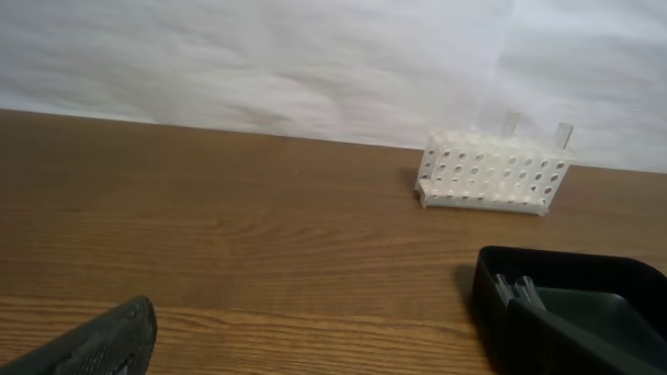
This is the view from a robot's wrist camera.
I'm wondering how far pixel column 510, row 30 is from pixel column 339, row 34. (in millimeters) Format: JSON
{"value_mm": 265}
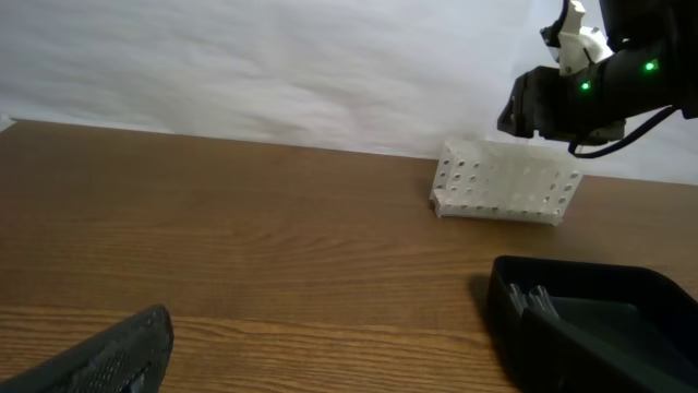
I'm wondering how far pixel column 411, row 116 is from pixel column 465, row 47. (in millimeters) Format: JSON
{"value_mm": 133}
